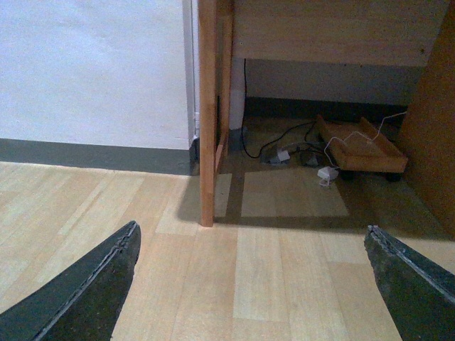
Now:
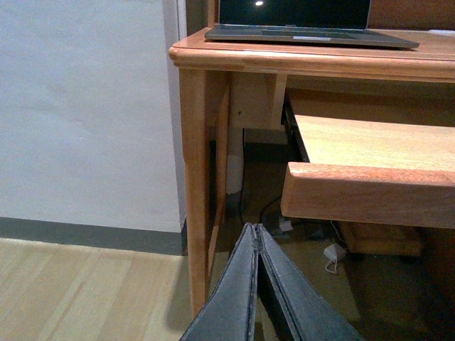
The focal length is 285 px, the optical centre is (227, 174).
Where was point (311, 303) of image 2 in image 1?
on the gripper
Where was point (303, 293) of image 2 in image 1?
on the gripper
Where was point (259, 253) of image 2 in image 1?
on the gripper
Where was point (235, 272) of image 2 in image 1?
on the gripper
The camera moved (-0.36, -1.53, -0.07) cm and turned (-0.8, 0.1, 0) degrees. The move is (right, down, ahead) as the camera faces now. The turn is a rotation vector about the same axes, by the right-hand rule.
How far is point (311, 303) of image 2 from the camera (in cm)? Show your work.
In image 1: it moves with the camera, so can't triangulate
Estimated depth: about 6.5 cm
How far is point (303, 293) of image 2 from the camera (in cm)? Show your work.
In image 1: it moves with the camera, so can't triangulate
Estimated depth: about 6.8 cm
